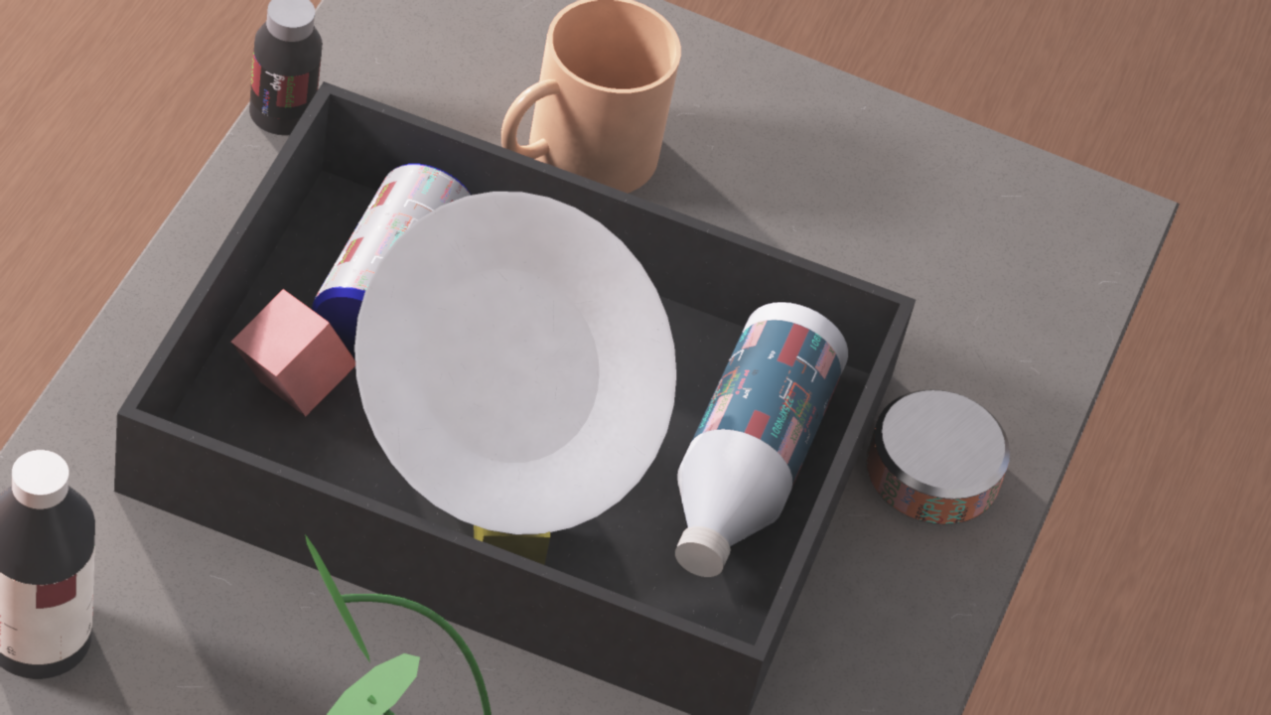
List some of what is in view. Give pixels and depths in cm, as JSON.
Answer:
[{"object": "mug", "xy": [595, 115], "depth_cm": 218.9}, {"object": "bottle", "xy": [285, 66], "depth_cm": 219.3}]

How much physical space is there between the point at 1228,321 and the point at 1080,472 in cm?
26.6

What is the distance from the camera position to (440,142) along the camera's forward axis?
2.166 metres

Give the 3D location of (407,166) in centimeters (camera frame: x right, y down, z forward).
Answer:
(-14.3, -12.0, 215.4)

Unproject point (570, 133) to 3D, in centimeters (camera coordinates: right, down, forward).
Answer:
(-4.2, -14.4, 220.9)

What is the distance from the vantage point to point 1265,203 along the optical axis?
3497mm

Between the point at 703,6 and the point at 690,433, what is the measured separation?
149.5 cm

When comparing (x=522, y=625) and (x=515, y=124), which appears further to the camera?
(x=515, y=124)

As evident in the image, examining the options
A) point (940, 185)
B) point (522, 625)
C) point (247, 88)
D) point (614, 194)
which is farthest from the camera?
point (247, 88)

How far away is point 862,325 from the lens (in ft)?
7.051

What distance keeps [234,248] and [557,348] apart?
0.207m

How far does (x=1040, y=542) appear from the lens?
3175 millimetres

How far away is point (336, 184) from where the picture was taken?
2.218 meters

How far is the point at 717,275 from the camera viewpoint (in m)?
2.163

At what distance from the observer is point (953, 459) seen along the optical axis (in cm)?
210.2

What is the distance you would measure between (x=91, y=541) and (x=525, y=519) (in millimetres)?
266

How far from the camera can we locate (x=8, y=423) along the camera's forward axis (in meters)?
3.095

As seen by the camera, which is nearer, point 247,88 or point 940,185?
point 940,185
